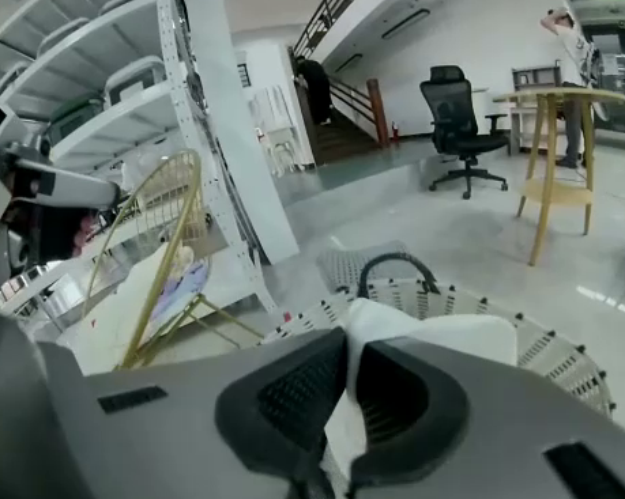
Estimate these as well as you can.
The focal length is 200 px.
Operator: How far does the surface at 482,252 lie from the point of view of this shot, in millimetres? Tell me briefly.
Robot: The camera sees the surface at 482,252 at a depth of 795mm.
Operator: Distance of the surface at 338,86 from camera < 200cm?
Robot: no
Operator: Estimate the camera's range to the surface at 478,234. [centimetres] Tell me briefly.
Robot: Along the camera's viewing axis, the surface at 478,234 is 90.9cm out.
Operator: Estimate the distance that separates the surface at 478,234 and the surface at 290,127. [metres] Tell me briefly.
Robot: Going straight from the surface at 478,234 to the surface at 290,127 covers 3.189m.
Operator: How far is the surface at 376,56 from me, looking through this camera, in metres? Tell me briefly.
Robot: The surface at 376,56 has a depth from the camera of 3.630m.
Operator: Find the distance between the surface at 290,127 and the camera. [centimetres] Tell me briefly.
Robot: Along the camera's viewing axis, the surface at 290,127 is 308.9cm out.
